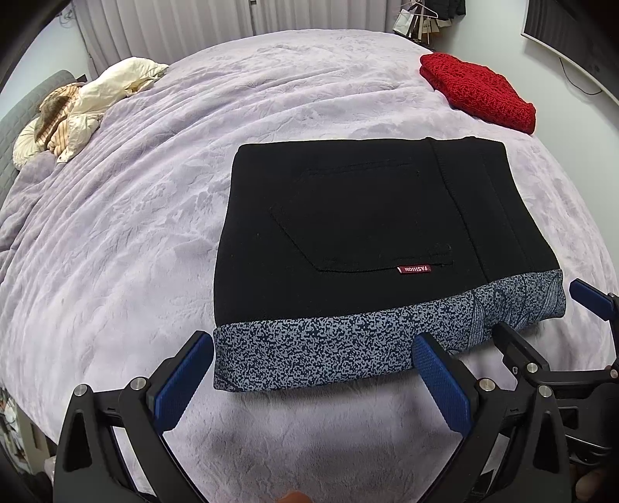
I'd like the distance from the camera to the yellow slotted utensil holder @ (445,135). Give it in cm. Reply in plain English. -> The camera can't see the yellow slotted utensil holder from here.
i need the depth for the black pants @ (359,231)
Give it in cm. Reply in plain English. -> The black pants @ (359,231) appears at a camera distance of 15.5 centimeters.
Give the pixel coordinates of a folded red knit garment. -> (479,91)
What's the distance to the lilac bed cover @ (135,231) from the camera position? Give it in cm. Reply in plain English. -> The distance between the lens and the lilac bed cover @ (135,231) is 21.7 centimeters.
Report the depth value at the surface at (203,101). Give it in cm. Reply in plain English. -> In this image, the depth of the surface at (203,101) is roughly 35.4 centimeters.
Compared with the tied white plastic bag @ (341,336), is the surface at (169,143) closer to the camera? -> I can't answer that: there isn't a tied white plastic bag in the photo.
